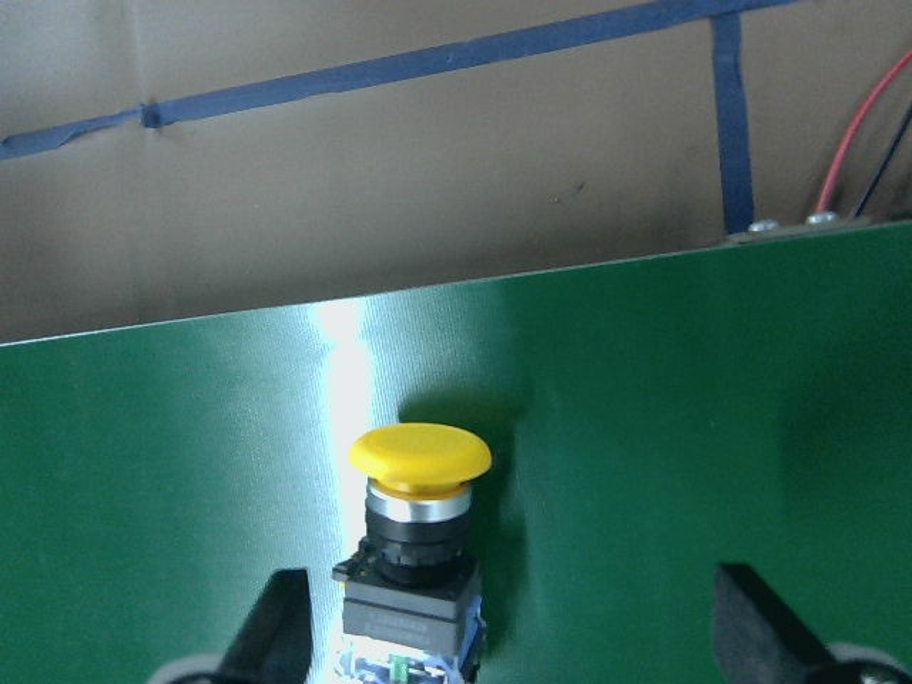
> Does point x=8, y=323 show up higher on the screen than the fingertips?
yes
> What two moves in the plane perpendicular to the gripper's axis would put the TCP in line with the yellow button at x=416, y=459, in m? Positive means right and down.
[-0.023, -0.025]
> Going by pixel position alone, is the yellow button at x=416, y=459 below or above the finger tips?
above
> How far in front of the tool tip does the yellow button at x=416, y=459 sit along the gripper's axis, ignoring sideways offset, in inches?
0.7
